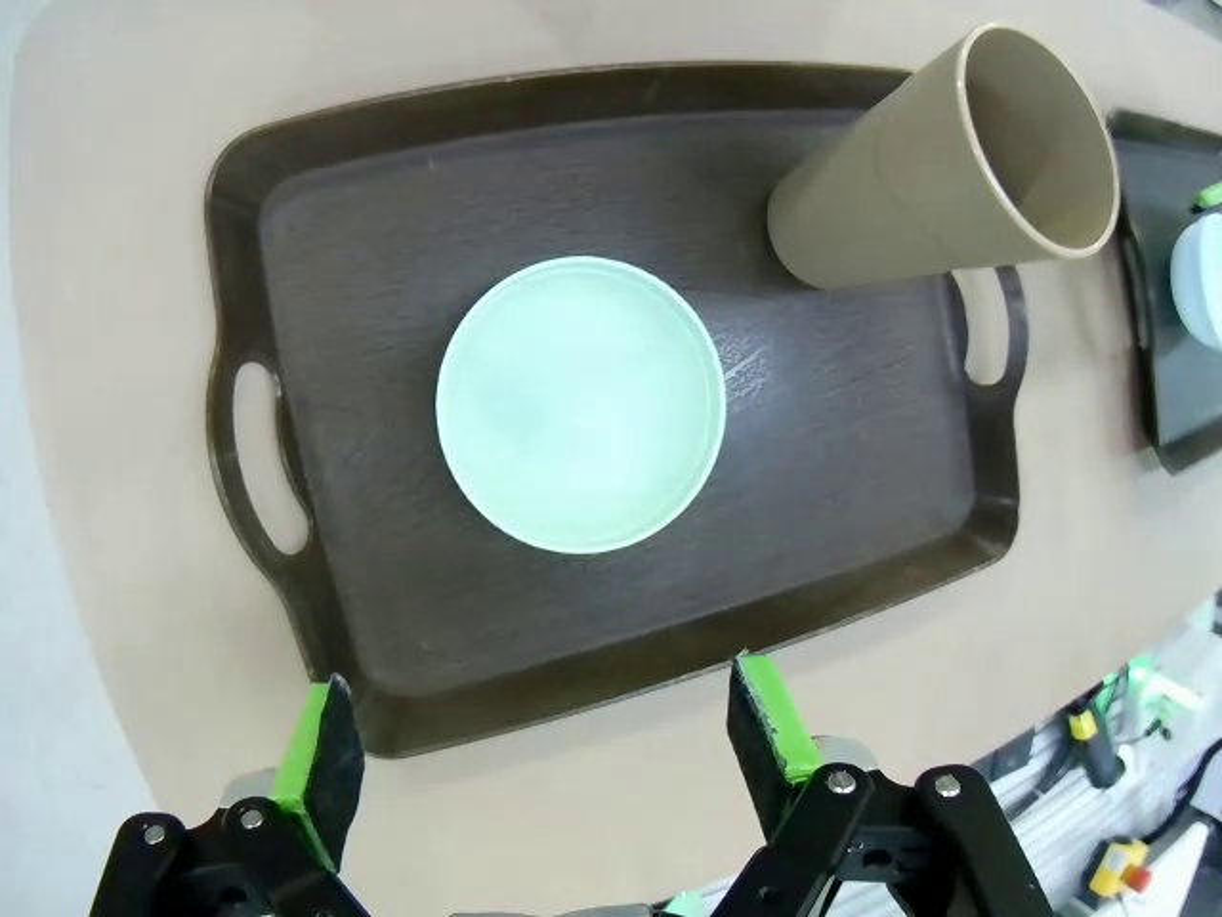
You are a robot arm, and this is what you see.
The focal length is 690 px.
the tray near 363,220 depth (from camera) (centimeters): 28.9
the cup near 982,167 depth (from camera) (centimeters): 17.4
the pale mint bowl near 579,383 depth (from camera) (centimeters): 28.9
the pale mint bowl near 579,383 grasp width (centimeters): 11.4
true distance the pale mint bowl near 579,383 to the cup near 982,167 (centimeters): 17.8
